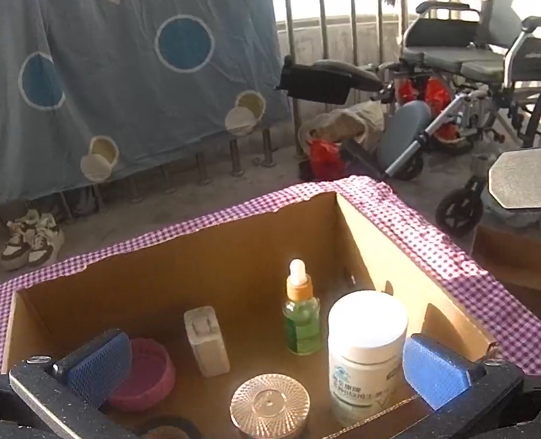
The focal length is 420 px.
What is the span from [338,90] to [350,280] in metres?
0.891

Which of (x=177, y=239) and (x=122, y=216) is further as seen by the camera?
(x=122, y=216)

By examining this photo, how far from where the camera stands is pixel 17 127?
1239 mm

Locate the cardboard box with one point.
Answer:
(208, 258)

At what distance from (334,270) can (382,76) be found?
1.089m

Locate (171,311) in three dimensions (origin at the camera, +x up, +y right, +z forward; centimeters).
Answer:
(-8.1, -8.8, 36.6)

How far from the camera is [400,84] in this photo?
4.786 ft

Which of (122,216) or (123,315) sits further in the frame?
(122,216)

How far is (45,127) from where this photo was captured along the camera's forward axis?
128.1cm

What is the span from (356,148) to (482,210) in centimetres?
44.2

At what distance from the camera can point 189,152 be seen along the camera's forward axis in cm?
154.2

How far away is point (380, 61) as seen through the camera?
5.618 feet

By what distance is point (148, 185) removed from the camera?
1.585 metres

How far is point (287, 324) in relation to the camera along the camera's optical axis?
0.334 metres

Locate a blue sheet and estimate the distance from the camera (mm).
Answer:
(67,88), 1257 mm

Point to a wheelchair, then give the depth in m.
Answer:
(486, 60), 1.092 m

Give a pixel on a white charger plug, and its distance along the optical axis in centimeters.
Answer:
[207, 341], 31.6 centimeters

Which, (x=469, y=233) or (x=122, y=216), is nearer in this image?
(x=469, y=233)

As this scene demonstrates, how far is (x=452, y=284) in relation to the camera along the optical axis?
405 millimetres

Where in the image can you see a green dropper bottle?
(301, 315)

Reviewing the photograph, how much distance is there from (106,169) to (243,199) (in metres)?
0.505

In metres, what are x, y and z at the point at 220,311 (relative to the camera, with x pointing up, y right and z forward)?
(-0.084, -0.046, 0.385)
